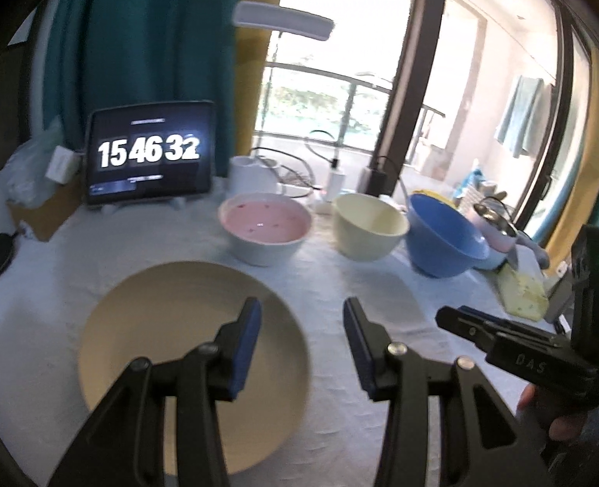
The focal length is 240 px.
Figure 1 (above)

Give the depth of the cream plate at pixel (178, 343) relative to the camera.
0.187 m.

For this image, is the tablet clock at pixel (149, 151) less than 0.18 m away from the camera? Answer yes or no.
No.

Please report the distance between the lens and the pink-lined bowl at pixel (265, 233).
0.344 m.

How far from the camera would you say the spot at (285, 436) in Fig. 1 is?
0.123 m.

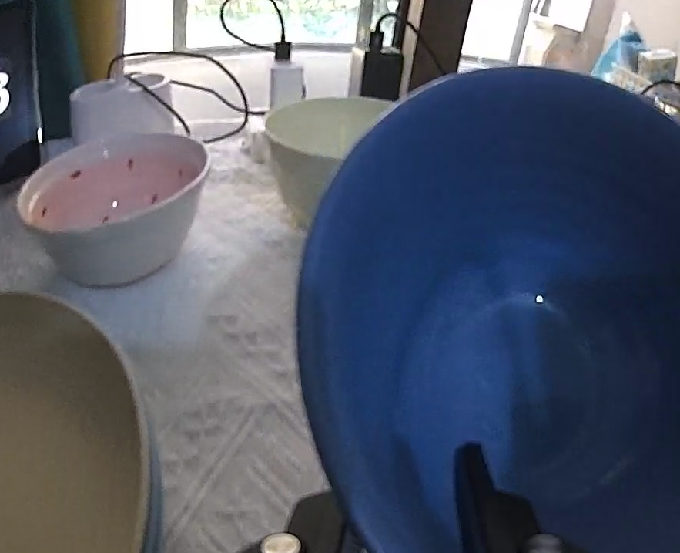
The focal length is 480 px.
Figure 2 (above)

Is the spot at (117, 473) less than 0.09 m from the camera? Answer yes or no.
No.

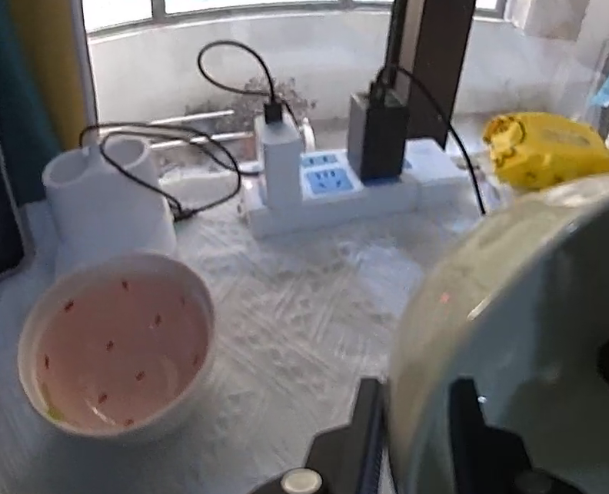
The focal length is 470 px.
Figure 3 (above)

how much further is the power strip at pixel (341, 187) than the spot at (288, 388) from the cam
0.107 m.

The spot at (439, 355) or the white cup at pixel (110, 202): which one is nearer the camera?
The spot at (439, 355).

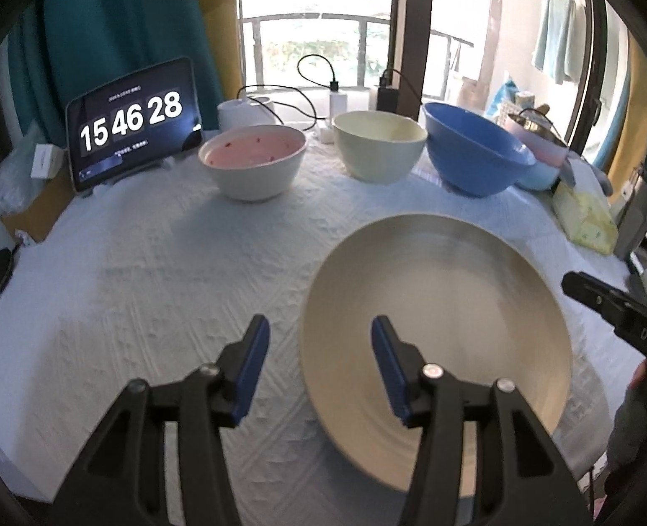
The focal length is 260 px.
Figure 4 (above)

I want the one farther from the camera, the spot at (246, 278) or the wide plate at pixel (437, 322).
The spot at (246, 278).

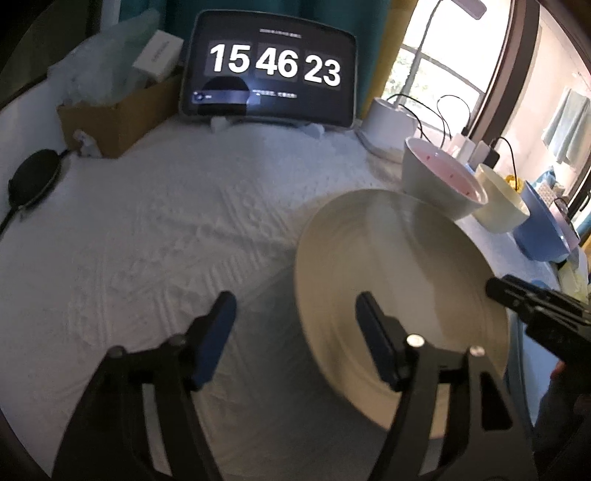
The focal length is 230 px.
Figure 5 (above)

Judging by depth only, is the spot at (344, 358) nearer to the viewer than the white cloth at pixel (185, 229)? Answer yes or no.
Yes.

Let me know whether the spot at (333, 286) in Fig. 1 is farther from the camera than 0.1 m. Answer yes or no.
Yes.

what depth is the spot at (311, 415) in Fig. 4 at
0.135 m.

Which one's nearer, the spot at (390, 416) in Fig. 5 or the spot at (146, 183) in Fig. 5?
The spot at (390, 416) in Fig. 5.

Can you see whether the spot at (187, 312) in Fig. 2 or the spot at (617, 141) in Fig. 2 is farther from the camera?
The spot at (187, 312) in Fig. 2.

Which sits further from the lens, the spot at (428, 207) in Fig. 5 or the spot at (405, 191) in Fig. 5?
The spot at (405, 191) in Fig. 5.

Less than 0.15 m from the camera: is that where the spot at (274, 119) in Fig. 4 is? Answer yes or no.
No.

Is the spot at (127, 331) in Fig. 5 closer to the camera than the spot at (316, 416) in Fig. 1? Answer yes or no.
Yes.

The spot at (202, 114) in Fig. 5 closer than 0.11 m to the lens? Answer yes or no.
No.

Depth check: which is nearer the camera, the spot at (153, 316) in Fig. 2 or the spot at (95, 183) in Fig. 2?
The spot at (153, 316) in Fig. 2.

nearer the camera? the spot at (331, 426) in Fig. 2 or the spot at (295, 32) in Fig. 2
The spot at (331, 426) in Fig. 2.

